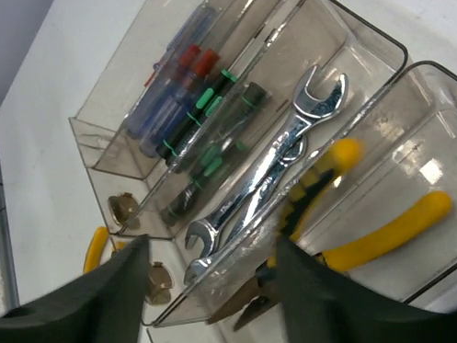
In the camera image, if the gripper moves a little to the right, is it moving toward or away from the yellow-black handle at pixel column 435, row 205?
Toward.
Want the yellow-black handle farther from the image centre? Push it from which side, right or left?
Left.
